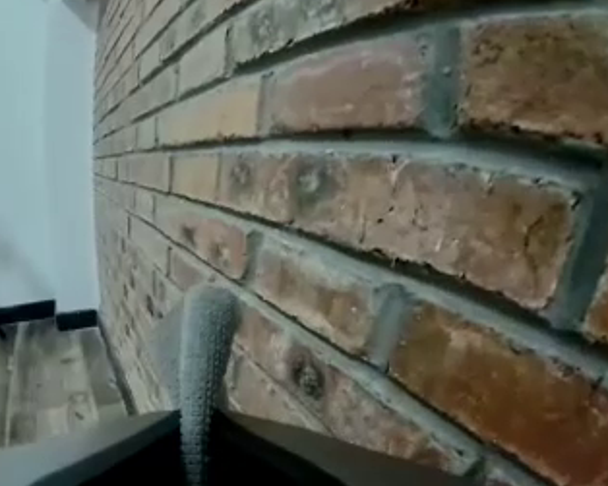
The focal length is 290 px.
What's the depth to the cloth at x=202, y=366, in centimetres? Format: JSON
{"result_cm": 9.1}
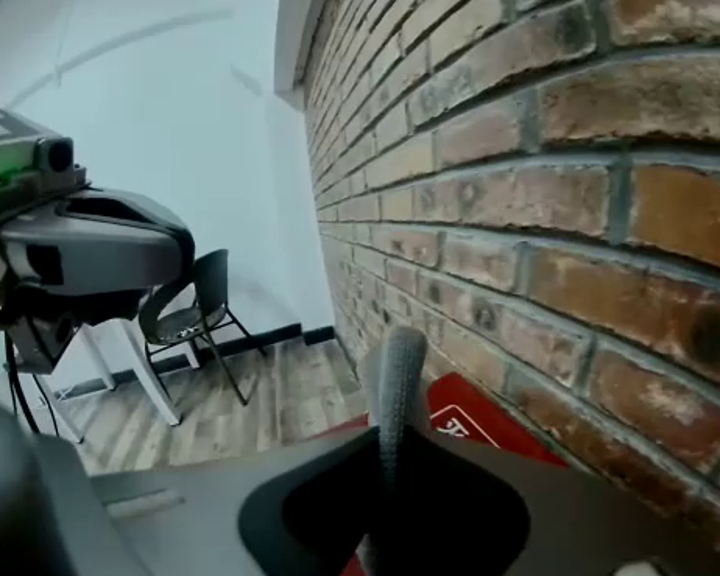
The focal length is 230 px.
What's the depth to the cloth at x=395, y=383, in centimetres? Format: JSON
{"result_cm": 9.8}
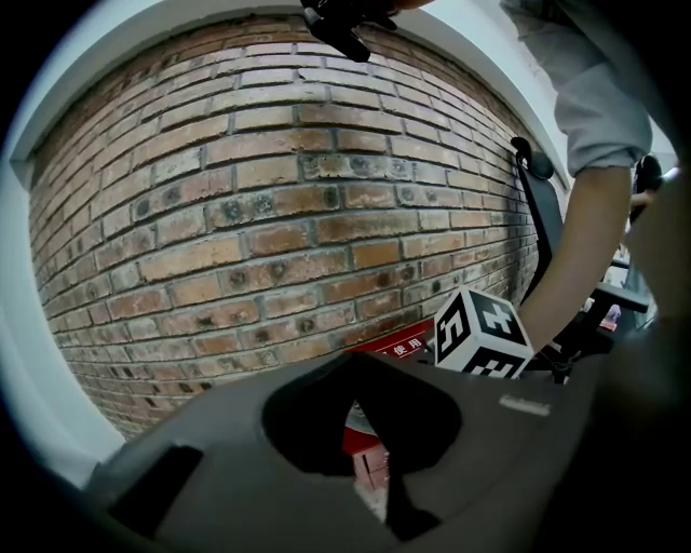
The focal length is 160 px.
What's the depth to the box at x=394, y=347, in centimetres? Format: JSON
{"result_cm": 32.4}
